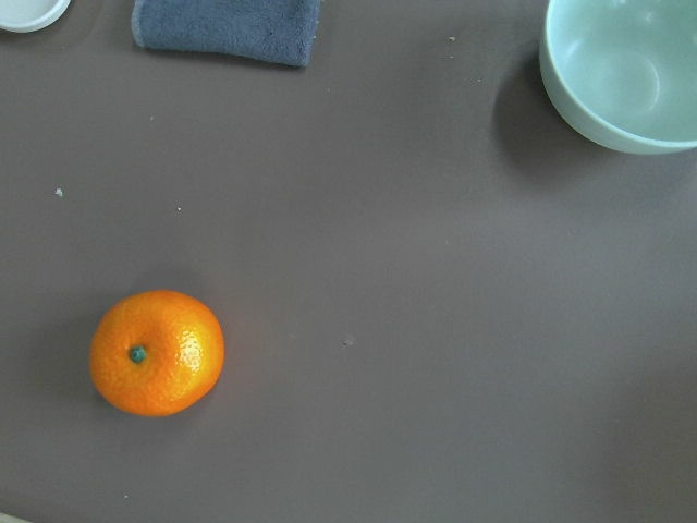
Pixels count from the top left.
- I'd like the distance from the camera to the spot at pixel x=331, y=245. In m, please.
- about 0.33 m
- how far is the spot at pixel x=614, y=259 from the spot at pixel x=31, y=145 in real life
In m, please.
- about 0.40 m
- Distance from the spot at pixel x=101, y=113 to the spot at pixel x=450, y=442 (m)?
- about 0.32 m
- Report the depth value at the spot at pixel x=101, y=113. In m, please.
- about 0.35 m
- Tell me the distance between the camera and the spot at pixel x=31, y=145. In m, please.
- about 0.35 m
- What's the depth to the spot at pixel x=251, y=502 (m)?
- about 0.30 m
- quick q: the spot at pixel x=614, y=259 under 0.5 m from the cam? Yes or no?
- yes
